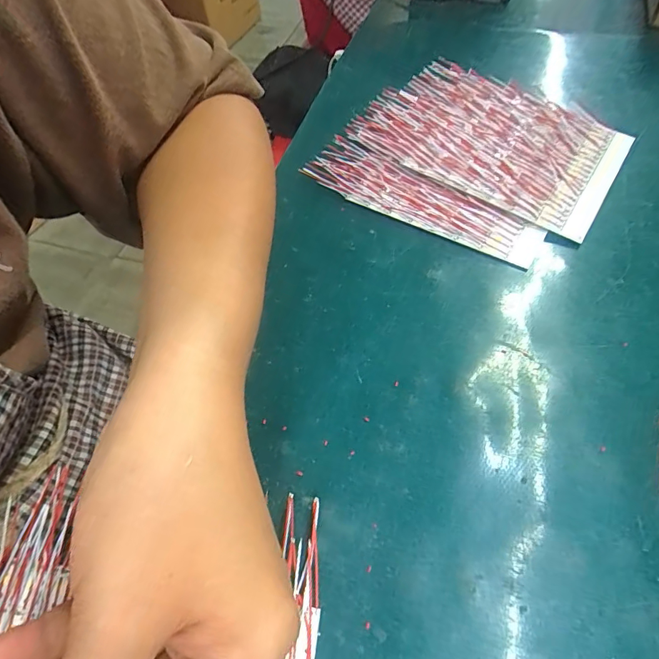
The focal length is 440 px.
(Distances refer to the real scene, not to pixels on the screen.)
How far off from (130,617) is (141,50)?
0.719ft

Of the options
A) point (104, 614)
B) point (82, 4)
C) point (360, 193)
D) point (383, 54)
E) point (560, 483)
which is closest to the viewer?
point (104, 614)

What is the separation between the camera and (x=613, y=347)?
25.2cm

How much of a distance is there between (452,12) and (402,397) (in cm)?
52.1

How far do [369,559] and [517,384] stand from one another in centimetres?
12.0

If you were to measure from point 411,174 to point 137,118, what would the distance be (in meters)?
0.20

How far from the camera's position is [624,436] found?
0.732 ft

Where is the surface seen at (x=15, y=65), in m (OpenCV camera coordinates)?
(-0.115, -0.097, 0.162)

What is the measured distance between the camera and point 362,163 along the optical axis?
34.3cm

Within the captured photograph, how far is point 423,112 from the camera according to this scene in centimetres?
35.8

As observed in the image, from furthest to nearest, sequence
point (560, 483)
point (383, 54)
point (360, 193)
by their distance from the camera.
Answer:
1. point (383, 54)
2. point (360, 193)
3. point (560, 483)

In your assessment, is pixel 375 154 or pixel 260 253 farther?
pixel 375 154

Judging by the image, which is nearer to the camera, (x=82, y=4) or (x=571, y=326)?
(x=82, y=4)

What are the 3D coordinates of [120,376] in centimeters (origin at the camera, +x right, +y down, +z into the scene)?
(-15.5, 3.4, 32.7)

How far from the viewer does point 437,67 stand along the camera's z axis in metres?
0.39

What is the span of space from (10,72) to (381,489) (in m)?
0.23

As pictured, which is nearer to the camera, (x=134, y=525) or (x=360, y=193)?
(x=134, y=525)

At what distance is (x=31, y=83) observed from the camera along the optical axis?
169mm

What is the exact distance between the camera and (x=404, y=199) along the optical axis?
12.72 inches

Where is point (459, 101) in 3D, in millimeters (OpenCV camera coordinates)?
(108, -189, 367)

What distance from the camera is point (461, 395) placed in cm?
23.9

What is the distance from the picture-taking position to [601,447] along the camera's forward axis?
0.721ft

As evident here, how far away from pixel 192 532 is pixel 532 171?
32.5cm
